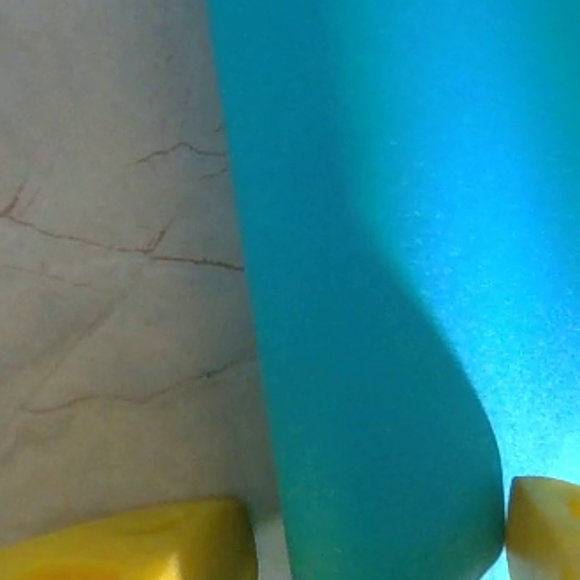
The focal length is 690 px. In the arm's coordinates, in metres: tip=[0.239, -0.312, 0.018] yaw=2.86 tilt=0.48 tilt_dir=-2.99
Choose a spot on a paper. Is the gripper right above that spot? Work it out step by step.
Paper: pixel (510, 146)
Spot straight below the gripper: (365, 514)
Gap right in the picture ~ 0.017 m
Gap up in the picture ~ 0.049 m
Picture right, in the arm's axes = (cos(yaw), sin(yaw)) = (cos(2.86), sin(2.86)) = (-0.961, 0.278)
Picture up, in the arm's axes = (-sin(yaw), cos(yaw)) = (-0.278, -0.961)
Move = gap right * picture right + gap up * picture up = 0.017 * (-0.961, 0.278) + 0.049 * (-0.278, -0.961) = (-0.030, -0.042) m
Target = tip + move = (0.239, -0.312) + (-0.030, -0.042) = (0.209, -0.354) m
Distance to move = sqrt((-0.030)**2 + (-0.042)**2) = 0.052 m
Lined up (within 0.02 m)? 0.052 >= 0.02, so no
